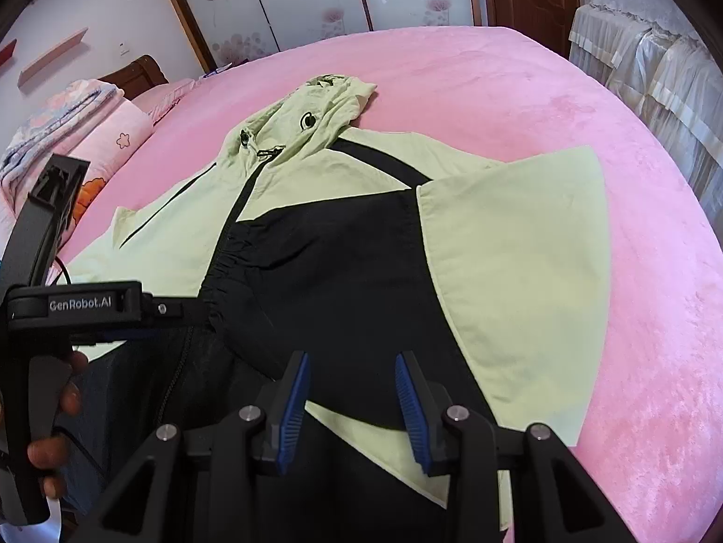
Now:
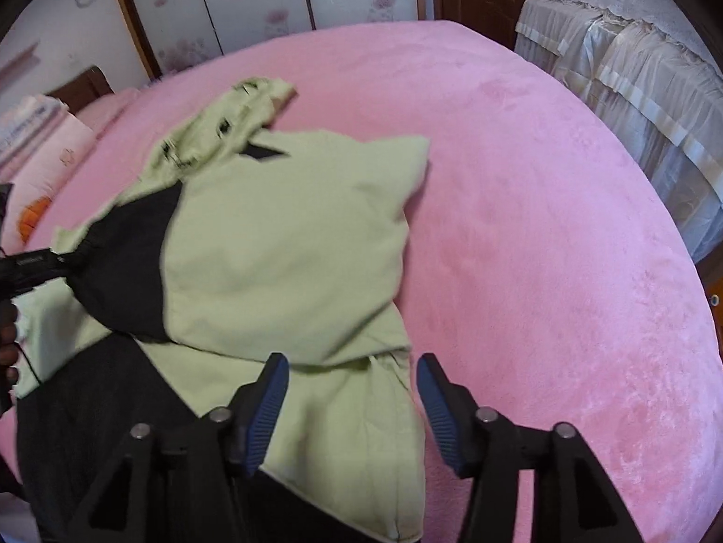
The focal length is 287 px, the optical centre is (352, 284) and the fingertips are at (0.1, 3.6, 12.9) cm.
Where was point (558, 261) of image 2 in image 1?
[631, 279]
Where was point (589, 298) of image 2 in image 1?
[653, 313]
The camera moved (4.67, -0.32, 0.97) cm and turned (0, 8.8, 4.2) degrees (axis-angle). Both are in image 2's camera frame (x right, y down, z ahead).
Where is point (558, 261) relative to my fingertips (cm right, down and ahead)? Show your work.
Match in image 1: (631, 279)
Lens distortion: too large to triangulate
Estimated depth ≈ 17.4 cm
Right of the camera ≈ 15.5 cm
Down from the camera ≈ -1.7 cm
Offset = (right, down, depth) - fingertips = (15.5, -1.7, 17.4) - (0.1, 3.6, 12.9) = (15.4, -5.3, 4.5) cm
Is that point where the fingertips would close? no
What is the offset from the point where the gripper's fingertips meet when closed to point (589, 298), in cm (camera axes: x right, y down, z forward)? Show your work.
Match in image 1: (653, 313)
Lens distortion: too large to triangulate
Estimated depth ≈ 15.5 cm
Right of the camera ≈ 17.2 cm
Down from the camera ≈ 1.0 cm
Offset = (right, down, depth) - fingertips = (17.2, 1.0, 15.5) - (0.1, 3.6, 12.9) = (17.1, -2.6, 2.6) cm
Is that point where the fingertips would close? no
